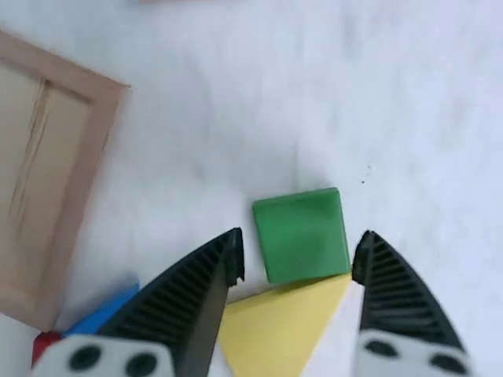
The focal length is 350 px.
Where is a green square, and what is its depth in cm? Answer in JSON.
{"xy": [302, 234], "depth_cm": 15.1}
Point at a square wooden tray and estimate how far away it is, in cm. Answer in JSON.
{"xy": [46, 157], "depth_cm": 15.8}
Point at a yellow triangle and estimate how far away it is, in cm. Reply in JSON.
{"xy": [276, 318], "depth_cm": 15.9}
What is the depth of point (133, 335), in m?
0.083
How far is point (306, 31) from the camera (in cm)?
13.9
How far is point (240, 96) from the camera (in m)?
0.146
